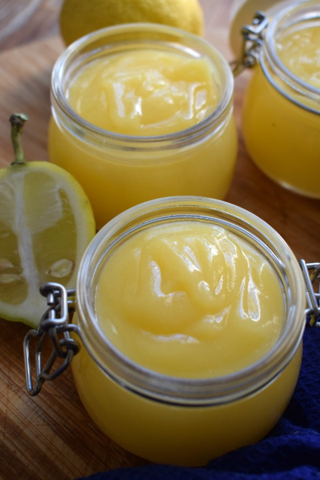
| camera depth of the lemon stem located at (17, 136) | 353 millimetres. |
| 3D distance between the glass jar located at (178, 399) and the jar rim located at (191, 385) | 8 millimetres. |
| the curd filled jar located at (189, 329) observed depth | 280 millimetres. |
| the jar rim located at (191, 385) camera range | 262 millimetres. |
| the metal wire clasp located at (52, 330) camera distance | 276 millimetres. |
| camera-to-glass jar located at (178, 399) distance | 267 millimetres. |
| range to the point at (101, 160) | 346 millimetres. |
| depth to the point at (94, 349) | 278 millimetres. |
